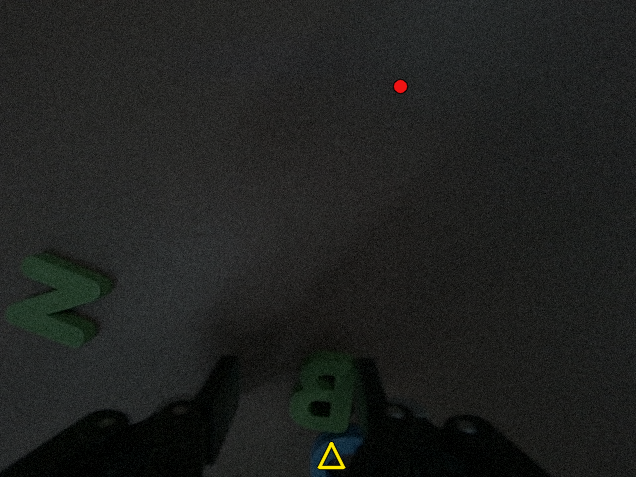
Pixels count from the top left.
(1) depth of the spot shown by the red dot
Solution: 5.7 inches
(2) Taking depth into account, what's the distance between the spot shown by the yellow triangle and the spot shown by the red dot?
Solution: 5.9 inches
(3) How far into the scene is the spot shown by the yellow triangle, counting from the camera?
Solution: 6.2 inches
